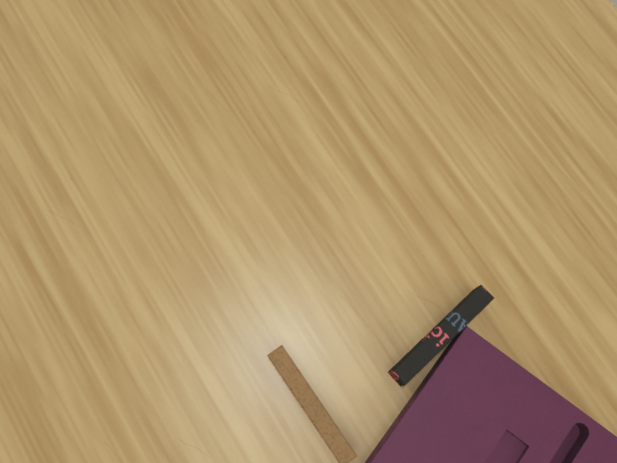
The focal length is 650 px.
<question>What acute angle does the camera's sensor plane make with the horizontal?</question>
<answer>15°</answer>
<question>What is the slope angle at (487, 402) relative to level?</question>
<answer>0°</answer>
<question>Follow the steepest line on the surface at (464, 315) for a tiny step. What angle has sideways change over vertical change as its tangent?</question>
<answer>90°</answer>
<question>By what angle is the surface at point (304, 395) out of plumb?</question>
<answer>89°</answer>
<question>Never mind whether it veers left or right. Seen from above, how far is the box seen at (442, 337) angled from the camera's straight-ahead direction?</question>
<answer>44°</answer>
